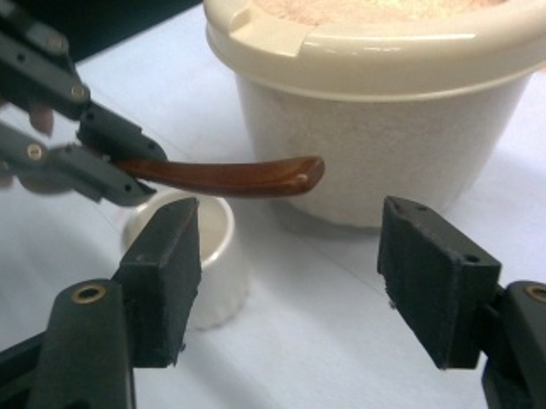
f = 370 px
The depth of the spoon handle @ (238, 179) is 105mm.
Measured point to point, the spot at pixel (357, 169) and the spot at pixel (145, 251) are 153mm apart.
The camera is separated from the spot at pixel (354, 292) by 243mm.
